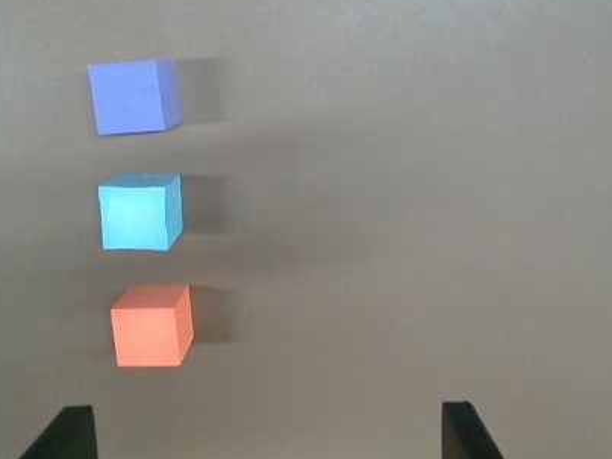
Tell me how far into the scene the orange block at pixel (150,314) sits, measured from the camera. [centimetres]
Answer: 55.5 centimetres
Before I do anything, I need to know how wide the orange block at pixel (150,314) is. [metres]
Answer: 0.077 metres
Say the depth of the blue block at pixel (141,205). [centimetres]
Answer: 52.3 centimetres
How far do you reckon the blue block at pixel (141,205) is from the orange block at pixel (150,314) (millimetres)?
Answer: 109 millimetres
